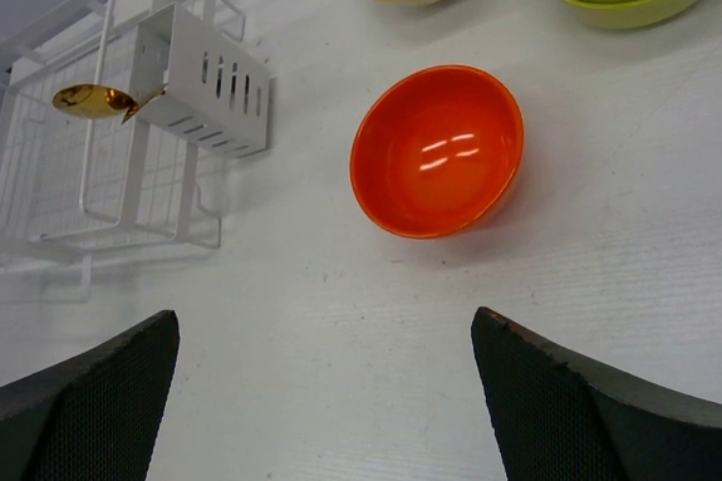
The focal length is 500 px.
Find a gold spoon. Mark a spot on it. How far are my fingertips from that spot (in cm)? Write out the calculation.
Where the fingertips would meet: pixel (325, 308), depth ≈ 14.9 cm
Gold spoon: pixel (92, 102), depth ≈ 32.0 cm
Ahead = object depth − fingertip depth = 32.0 − 14.9 = 17.1 cm
Right of the fingertips ≈ -15.4 cm
Down from the fingertips ≈ -11.4 cm
Total distance = √(ahead² + right² + down²) = √(17.1² + (-15.4)² + (-11.4)²) = 25.7 cm
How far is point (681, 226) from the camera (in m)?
0.27
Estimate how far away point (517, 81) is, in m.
0.34
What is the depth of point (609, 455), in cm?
7.7
